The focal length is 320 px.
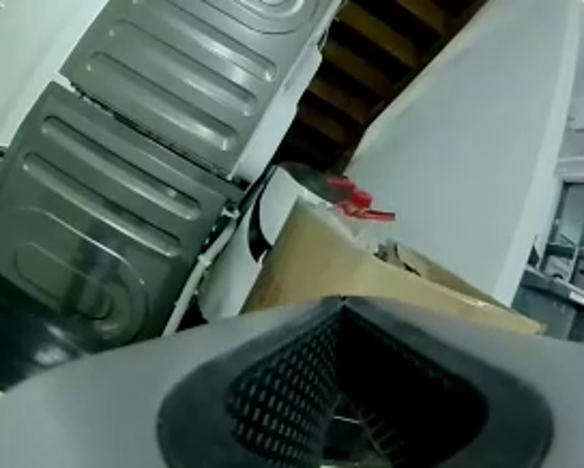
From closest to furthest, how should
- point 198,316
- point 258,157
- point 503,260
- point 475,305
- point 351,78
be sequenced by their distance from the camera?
point 475,305 < point 258,157 < point 503,260 < point 198,316 < point 351,78

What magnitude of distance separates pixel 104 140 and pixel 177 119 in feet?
0.582

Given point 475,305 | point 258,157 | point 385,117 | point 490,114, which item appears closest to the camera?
point 475,305

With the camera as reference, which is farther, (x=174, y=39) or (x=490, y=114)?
(x=490, y=114)

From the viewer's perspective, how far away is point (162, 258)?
0.764m

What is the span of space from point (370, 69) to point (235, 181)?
1.606 meters

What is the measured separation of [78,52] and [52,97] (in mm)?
123

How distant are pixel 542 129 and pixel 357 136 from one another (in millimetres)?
1535

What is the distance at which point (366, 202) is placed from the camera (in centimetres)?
86.6

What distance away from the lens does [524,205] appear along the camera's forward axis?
0.909 m

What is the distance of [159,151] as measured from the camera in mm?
718

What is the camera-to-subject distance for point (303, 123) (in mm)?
2347

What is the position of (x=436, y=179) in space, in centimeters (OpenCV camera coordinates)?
(69.5, -24.2, 145.3)

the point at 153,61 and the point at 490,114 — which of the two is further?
the point at 490,114

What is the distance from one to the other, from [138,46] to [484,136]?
1.329 meters

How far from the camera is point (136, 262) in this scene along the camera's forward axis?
2.472 feet

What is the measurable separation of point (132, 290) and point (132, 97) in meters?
0.447

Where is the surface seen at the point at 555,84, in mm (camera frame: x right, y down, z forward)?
(978, -504, 882)

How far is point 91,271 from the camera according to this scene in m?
0.735

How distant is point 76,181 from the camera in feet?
2.274

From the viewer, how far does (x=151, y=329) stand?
79.0 cm

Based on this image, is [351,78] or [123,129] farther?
[351,78]

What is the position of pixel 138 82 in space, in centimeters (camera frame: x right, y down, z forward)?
(-36.9, -33.2, 67.6)
